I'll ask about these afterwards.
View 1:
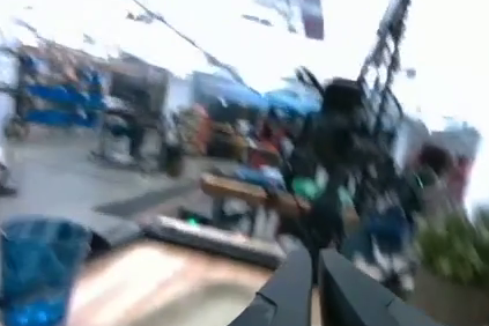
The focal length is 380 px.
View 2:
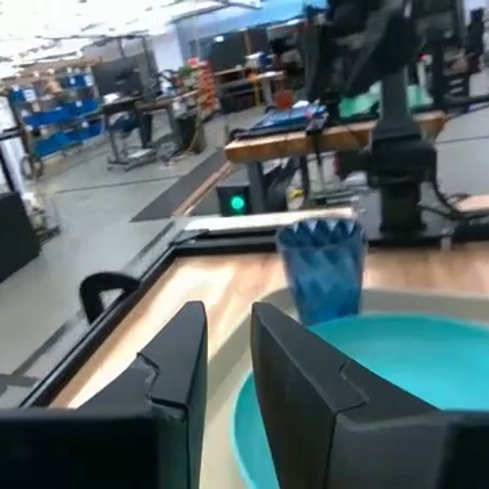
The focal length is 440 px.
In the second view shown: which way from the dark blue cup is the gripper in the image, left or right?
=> left
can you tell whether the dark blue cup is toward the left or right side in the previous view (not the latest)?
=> left
